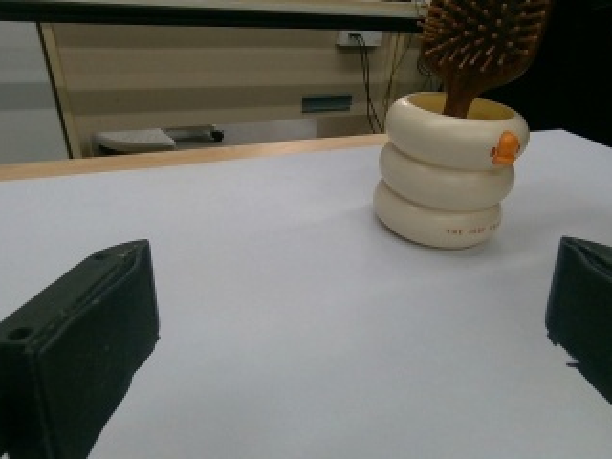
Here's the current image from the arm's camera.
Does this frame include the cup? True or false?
True
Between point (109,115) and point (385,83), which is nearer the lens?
Point (109,115)
